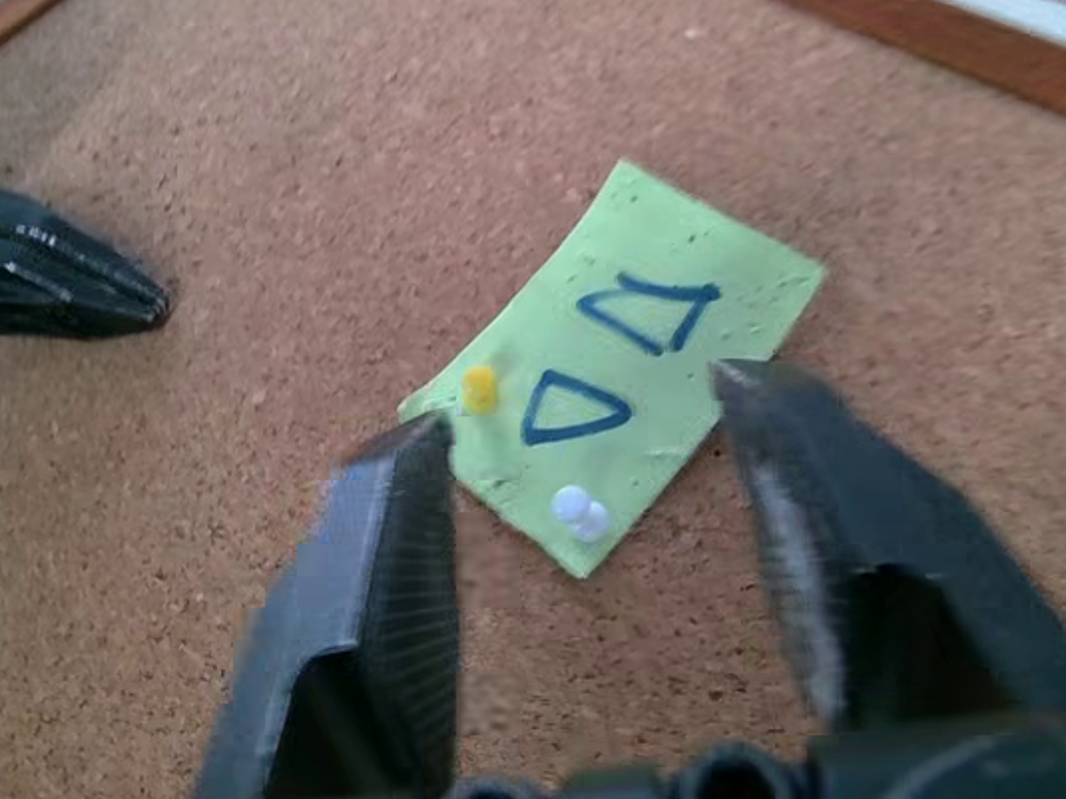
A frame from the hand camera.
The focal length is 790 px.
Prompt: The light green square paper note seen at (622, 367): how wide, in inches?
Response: It's about 2.1 inches across.

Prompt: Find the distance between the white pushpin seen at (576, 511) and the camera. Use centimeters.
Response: Roughly 15.4 centimeters.

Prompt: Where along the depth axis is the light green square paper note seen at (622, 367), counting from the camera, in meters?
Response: 0.167 meters from the camera.

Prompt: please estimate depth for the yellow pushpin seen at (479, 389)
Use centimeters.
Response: About 16.9 centimeters from the camera.

